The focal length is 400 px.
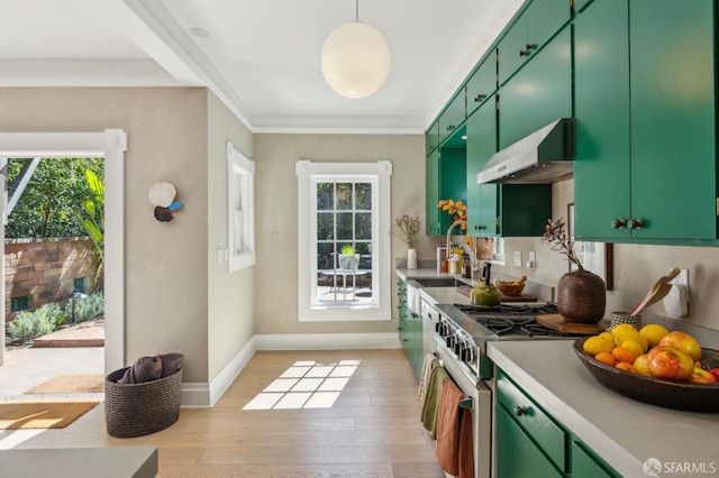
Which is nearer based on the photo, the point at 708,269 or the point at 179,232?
the point at 708,269

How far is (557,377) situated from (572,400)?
165 mm

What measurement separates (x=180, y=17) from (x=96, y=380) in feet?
10.7

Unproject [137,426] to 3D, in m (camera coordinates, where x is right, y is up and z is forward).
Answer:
(-1.51, -1.28, 2.73)

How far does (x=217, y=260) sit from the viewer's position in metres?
3.41

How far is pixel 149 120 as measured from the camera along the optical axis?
3145mm

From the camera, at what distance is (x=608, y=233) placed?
1.42 meters

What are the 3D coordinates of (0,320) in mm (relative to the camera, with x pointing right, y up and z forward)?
(-3389, -769, 3777)

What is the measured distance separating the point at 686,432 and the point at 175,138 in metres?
3.36

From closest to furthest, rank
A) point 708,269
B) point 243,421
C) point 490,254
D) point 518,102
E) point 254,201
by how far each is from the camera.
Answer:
point 708,269
point 518,102
point 243,421
point 490,254
point 254,201

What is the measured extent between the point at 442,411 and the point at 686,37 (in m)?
1.66

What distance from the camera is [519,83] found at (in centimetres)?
216

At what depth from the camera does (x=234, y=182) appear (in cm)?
410

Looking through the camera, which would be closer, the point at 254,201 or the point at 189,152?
the point at 189,152

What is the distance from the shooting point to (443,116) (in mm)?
3861

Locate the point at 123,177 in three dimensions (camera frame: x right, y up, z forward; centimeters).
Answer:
(-184, 48, 312)

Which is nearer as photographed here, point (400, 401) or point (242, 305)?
point (400, 401)

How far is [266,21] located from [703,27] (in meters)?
2.31

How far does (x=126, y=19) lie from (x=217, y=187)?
1452mm

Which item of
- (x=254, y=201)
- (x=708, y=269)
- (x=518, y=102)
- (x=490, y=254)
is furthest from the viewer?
(x=254, y=201)

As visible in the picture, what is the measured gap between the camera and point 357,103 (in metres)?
4.16

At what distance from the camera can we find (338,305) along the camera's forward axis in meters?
4.82

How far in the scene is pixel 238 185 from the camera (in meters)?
4.39
